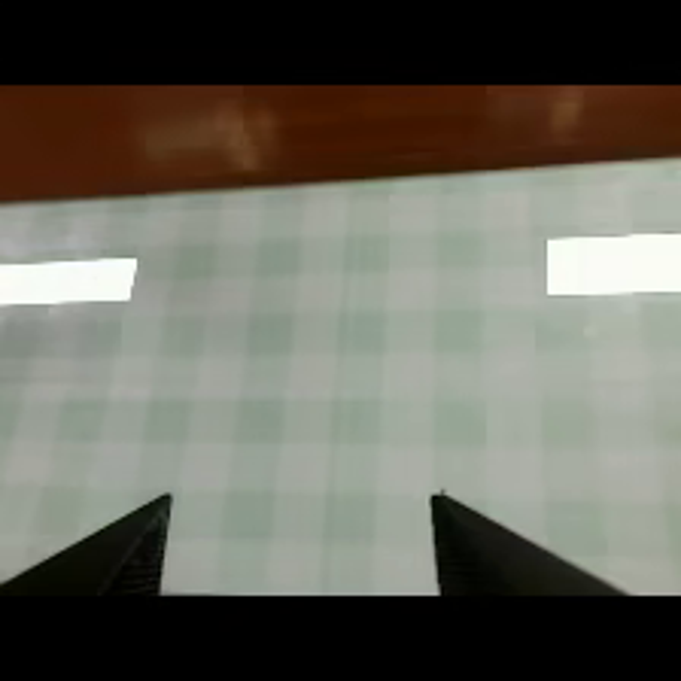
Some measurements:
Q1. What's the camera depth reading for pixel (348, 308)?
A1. 0.593 m.

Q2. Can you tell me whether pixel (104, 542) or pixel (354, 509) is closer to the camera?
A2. Pixel (104, 542).

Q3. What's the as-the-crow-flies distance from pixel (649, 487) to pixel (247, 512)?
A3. 0.288 m.

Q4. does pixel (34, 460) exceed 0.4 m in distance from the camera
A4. Yes.

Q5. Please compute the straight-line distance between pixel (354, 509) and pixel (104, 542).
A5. 0.379 m.

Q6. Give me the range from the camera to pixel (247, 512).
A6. 0.535 m.

